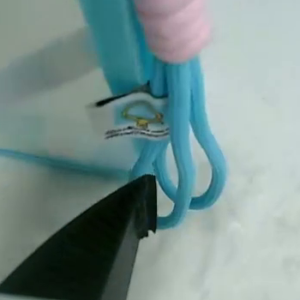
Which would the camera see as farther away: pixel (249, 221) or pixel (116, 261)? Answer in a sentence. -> Pixel (249, 221) lies farther out.
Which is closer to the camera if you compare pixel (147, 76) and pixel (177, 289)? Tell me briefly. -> Pixel (147, 76), I think.
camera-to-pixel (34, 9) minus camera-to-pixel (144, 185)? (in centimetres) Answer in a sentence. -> I'd say 13.7 cm.
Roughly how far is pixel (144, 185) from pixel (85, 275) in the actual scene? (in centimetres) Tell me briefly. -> ~4.5 cm
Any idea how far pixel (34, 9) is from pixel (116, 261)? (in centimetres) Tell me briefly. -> About 22.1 cm.
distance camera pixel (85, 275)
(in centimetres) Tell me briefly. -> Estimated at 9.1 cm.
